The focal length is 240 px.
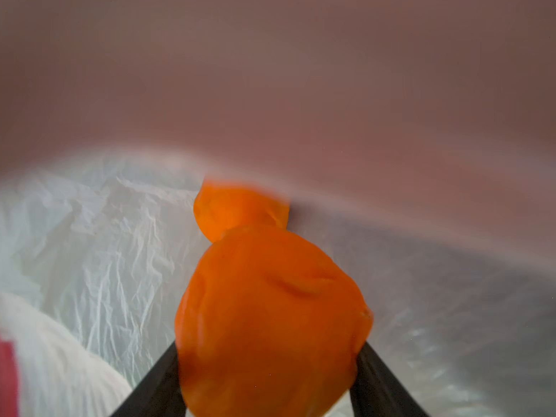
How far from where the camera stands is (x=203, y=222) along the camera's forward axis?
167 millimetres

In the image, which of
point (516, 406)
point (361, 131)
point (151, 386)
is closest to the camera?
point (151, 386)

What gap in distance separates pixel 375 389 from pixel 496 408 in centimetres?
9.5

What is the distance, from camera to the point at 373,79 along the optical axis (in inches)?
6.53

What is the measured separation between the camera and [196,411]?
0.07 meters

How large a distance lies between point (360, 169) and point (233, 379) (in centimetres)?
13.8

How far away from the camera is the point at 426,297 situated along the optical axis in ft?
0.45

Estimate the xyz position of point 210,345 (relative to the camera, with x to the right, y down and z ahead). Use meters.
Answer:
(-0.021, 0.038, 0.071)

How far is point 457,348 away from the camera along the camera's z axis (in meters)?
0.13

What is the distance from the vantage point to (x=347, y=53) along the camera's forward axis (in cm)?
18.0

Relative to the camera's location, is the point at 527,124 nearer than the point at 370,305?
Yes

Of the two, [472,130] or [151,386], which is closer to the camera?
[151,386]

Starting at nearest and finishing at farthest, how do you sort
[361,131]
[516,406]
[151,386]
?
[151,386], [516,406], [361,131]

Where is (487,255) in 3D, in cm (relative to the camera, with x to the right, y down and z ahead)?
(10.4, 2.2, 12.3)

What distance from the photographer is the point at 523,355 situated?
0.11 metres

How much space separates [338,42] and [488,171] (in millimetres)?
132

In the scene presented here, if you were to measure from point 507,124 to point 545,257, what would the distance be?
0.06m

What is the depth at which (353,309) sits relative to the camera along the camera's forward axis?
80 mm

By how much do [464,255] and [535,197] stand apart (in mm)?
38

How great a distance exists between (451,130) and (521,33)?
0.05 m

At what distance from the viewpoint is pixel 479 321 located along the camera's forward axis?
12.2 centimetres

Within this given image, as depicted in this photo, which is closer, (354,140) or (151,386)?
(151,386)

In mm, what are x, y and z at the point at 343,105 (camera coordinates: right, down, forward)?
(48, -70, 178)
